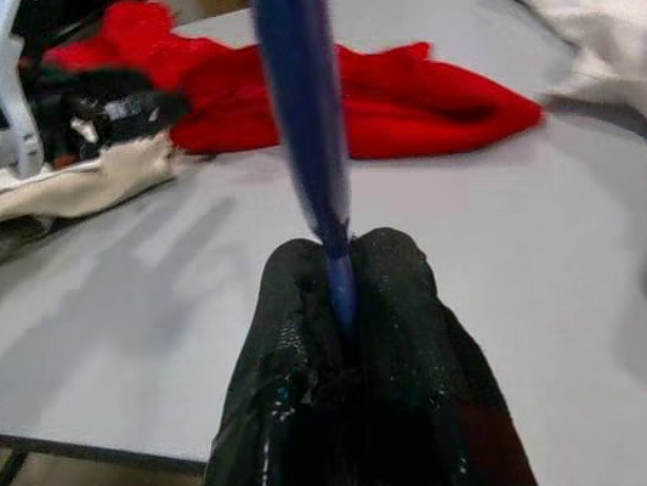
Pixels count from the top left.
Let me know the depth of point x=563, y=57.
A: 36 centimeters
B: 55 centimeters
A
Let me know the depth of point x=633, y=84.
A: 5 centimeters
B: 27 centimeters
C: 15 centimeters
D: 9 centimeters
B
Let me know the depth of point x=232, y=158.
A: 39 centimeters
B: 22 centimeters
A
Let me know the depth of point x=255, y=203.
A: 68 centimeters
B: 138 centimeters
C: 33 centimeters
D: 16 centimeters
C
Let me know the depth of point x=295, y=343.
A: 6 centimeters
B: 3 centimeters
A
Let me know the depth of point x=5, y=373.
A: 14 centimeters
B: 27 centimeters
B
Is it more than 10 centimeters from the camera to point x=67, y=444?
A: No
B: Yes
B
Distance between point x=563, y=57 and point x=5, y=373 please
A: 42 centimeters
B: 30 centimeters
A
